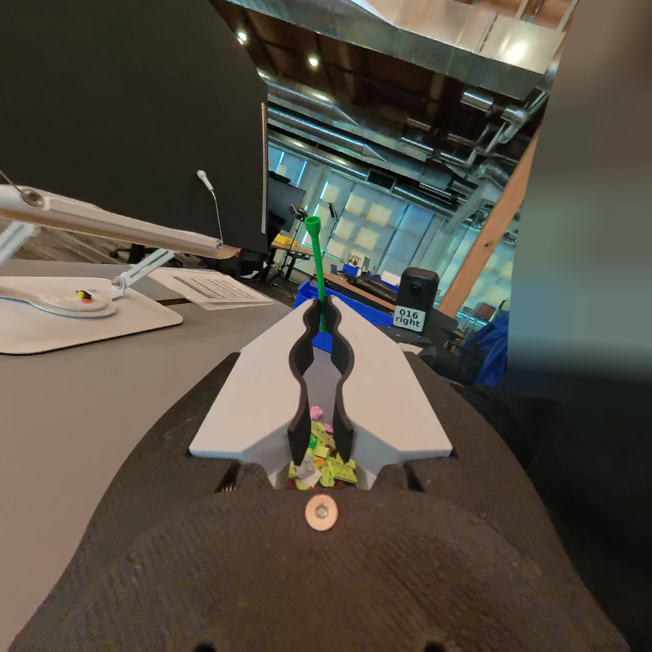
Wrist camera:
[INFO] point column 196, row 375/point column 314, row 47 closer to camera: point column 196, row 375
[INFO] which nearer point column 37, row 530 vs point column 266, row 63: point column 37, row 530
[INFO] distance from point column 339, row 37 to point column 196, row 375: 335 cm
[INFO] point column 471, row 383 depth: 203 cm
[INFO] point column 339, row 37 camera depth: 242 cm
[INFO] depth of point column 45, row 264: 42 cm
